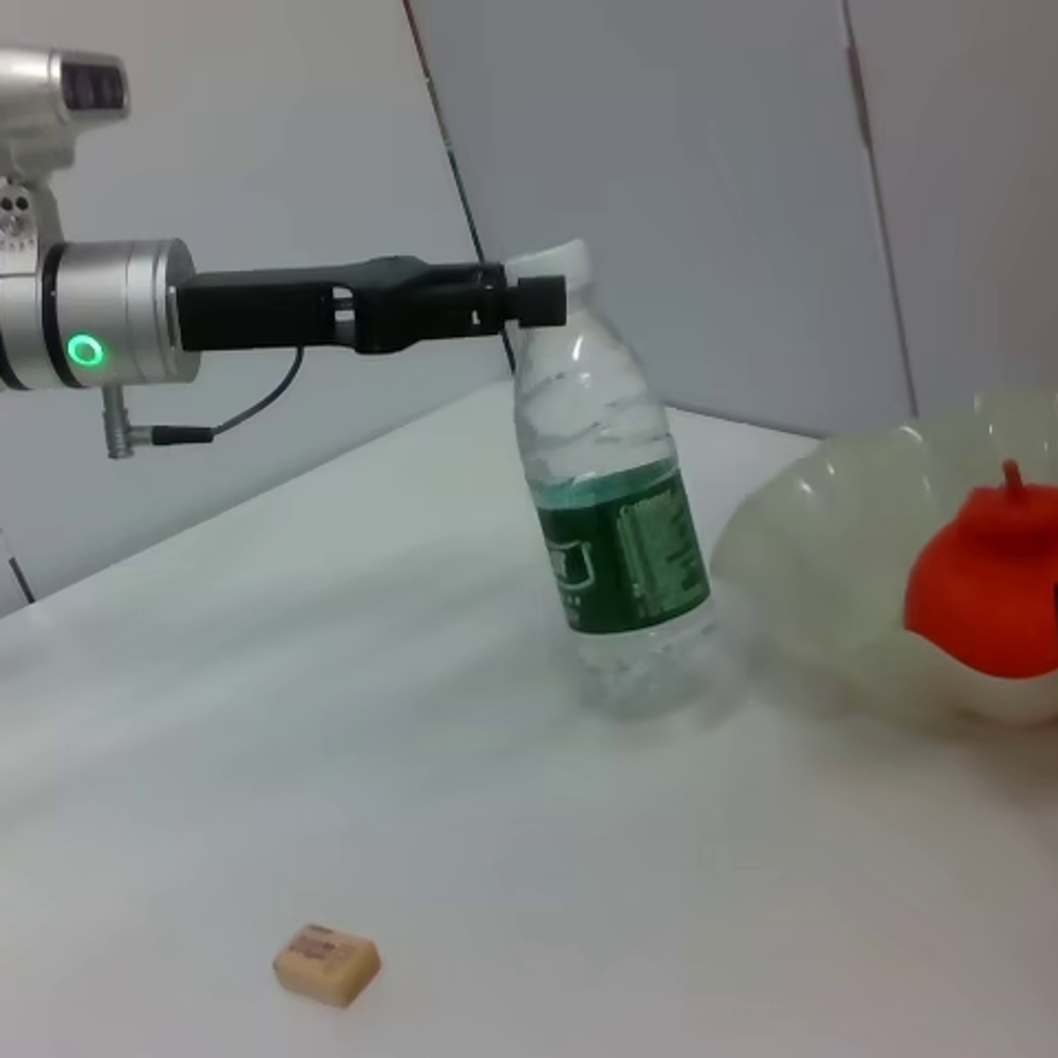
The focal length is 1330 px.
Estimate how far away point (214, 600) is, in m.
0.823
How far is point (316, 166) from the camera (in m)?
0.933
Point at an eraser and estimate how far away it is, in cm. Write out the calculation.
Position in the image: (327, 966)
Edges: (281, 951), (374, 980)
Size in the image = sqrt((374 - 281)**2 + (980 - 951)**2) = 97 px
Real size ~ 3.6 cm
Depth = focal length * real size / size in the image = 1330 * 3.6 / 97 = 49.4 cm
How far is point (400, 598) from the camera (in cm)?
74.5
